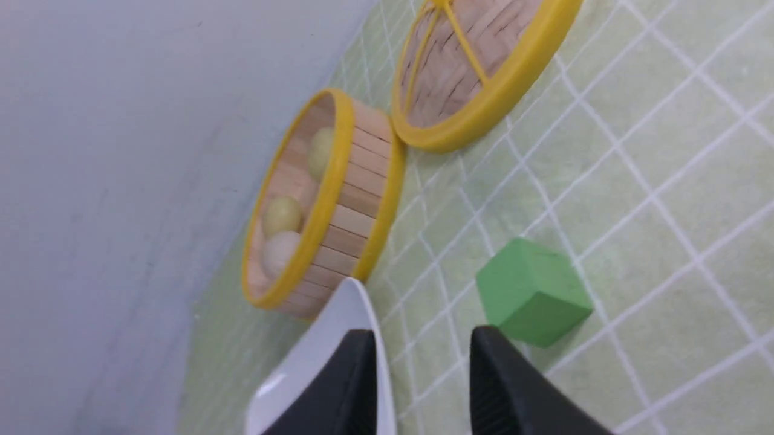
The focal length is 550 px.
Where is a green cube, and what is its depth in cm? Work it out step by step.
Location: (536, 302)
Opposite edges: (498, 252), (563, 334)
Size in pixels = √((563 - 498)² + (334 - 252)²) = 105 px
Real size ≈ 5.0 cm
Depth = focal length · real size / size in pixels = 550 · 5.0 / 105 = 26.2 cm
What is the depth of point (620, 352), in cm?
23.7
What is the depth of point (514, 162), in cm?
34.4
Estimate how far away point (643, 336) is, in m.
0.229
